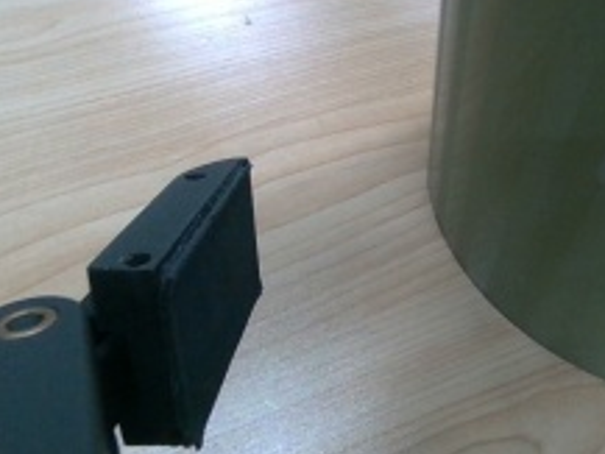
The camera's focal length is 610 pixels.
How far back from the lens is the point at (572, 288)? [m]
0.147
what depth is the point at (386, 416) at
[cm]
16.0
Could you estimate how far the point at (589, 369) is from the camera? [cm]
16.2
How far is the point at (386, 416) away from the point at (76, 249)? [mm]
107
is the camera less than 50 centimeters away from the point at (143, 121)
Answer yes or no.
Yes.
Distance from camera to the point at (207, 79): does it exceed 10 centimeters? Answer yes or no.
Yes.
